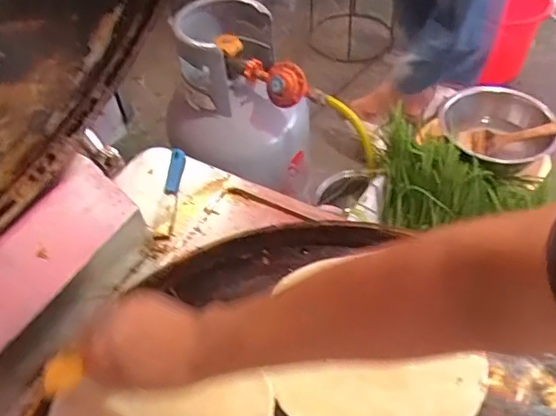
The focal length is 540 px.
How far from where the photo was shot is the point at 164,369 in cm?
40.1

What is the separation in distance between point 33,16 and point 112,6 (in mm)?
93

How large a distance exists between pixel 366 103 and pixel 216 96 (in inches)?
28.27

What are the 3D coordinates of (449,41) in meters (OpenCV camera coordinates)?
(0.428, -0.418, 1.350)

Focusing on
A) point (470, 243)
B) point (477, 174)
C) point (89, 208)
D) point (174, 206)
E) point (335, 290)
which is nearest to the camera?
point (470, 243)

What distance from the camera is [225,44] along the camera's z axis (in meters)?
1.098

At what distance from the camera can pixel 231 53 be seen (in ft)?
3.437

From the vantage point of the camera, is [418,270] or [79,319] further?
[79,319]

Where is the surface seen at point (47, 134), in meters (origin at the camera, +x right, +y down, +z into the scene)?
(-0.213, -0.068, 0.509)

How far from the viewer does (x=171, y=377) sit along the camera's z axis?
1.328ft

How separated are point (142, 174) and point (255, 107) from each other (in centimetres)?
37.9

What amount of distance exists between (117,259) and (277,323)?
13.17 inches

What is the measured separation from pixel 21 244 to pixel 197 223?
22.5 cm

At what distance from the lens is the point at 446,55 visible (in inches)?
54.51

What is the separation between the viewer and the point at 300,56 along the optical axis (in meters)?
2.207

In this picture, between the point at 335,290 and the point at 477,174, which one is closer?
the point at 335,290

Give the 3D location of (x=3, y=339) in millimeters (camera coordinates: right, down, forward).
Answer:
(-273, 131, 539)

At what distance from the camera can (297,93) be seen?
3.311 ft

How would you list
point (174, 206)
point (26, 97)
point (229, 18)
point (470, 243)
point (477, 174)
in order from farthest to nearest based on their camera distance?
point (229, 18)
point (477, 174)
point (174, 206)
point (26, 97)
point (470, 243)

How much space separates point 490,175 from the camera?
3.261ft

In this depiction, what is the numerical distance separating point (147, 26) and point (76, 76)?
0.086m

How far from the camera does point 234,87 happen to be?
3.517 ft

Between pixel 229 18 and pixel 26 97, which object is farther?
pixel 229 18
